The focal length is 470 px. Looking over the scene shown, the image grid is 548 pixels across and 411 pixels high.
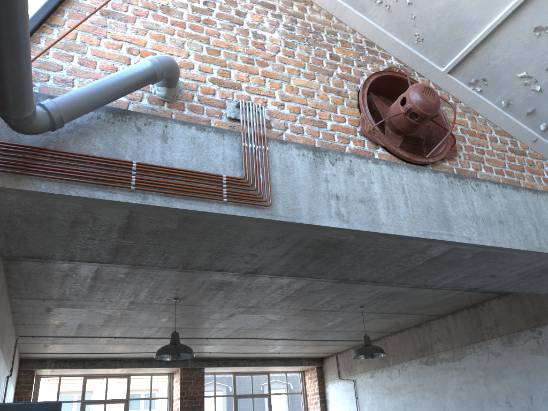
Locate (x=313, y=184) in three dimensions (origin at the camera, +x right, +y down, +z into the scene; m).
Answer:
(0.29, -0.15, 3.44)

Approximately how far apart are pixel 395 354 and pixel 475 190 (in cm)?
619

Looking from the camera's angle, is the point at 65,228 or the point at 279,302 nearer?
the point at 65,228

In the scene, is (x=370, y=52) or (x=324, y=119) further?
(x=370, y=52)

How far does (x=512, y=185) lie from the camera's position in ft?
14.5

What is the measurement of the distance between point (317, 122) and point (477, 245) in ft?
5.42

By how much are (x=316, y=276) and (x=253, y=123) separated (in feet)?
5.14

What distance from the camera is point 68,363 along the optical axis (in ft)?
31.6

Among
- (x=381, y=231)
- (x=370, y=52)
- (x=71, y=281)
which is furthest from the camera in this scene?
(x=71, y=281)

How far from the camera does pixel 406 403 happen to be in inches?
355

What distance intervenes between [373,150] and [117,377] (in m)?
9.08

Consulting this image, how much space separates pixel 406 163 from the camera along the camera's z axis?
411 centimetres

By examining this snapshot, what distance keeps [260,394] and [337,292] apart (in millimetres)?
6372

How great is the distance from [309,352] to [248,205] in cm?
870

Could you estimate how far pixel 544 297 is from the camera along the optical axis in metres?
6.71

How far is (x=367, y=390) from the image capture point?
10153 millimetres

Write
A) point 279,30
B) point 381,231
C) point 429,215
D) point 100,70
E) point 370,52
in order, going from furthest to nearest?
point 370,52, point 279,30, point 429,215, point 381,231, point 100,70

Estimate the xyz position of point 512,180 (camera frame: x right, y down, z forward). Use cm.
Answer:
(234, -25, 465)

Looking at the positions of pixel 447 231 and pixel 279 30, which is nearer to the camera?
pixel 447 231

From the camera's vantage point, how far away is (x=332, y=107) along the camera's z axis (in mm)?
4034

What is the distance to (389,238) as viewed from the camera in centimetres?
362

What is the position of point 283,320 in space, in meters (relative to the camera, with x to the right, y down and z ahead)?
(0.16, 1.92, 7.92)

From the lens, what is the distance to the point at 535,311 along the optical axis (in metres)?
6.82
